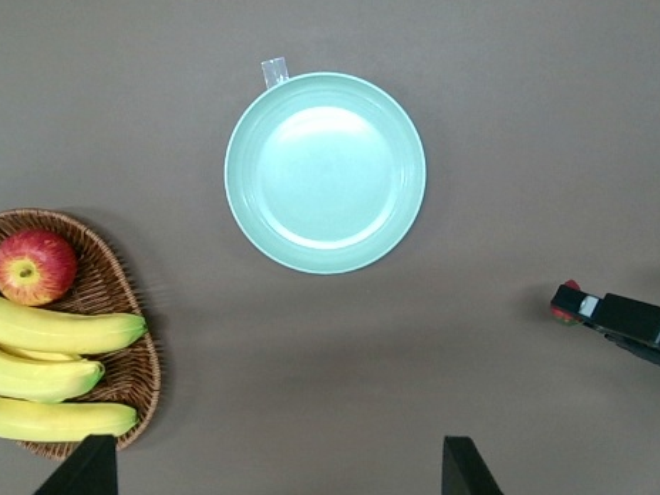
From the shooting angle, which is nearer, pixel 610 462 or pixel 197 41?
pixel 197 41

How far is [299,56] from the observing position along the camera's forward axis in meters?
0.547

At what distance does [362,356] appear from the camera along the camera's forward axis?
59.4 centimetres

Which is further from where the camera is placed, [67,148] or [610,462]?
[610,462]

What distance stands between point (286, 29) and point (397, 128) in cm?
14.9

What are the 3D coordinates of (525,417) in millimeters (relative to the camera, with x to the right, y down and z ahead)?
(210, 183, 599)

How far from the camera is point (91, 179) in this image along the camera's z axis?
57.1cm

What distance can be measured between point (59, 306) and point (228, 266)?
18.4 centimetres

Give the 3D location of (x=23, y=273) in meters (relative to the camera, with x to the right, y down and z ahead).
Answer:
(-0.293, 0.025, 0.517)

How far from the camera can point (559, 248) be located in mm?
571

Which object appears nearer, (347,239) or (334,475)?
(347,239)

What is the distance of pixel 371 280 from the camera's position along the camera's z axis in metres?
0.581

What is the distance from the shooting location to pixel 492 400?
59.7 cm

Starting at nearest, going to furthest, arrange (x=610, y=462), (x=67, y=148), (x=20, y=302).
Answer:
(x=20, y=302) < (x=67, y=148) < (x=610, y=462)

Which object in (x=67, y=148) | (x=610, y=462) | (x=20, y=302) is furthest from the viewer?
(x=610, y=462)

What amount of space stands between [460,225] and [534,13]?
0.716 ft

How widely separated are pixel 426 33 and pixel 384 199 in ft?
0.553

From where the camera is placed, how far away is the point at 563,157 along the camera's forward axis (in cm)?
55.6

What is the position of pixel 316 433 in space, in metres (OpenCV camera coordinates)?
(-0.015, 0.204, 0.608)

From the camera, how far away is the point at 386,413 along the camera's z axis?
603 millimetres

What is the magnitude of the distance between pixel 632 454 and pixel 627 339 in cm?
24.5

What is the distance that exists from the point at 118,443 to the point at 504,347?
425mm

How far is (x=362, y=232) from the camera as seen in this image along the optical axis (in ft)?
1.857
